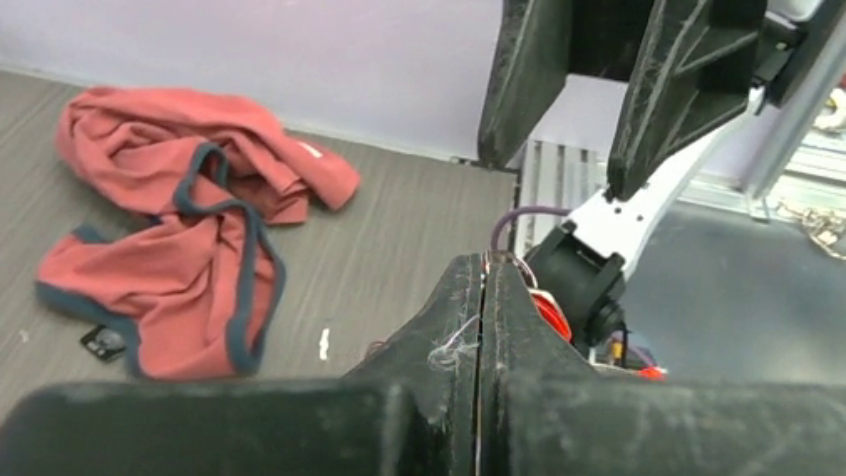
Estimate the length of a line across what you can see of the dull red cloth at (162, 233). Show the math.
Physical size ~ 26.4 cm
Endpoints: (110, 326), (239, 97)
Size in pixels = sqrt((239 - 110)**2 + (326 - 97)**2) = 263 px
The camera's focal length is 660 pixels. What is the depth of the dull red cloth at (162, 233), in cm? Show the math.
Distance from the camera = focal length * physical size / size in pixels = 660 * 26.4 / 263 = 66.3 cm
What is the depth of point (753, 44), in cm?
20.1
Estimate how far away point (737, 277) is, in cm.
72.7
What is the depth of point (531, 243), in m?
0.714
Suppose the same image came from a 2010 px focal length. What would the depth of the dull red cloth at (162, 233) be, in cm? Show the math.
Distance from the camera = focal length * physical size / size in pixels = 2010 * 26.4 / 263 = 201.8 cm
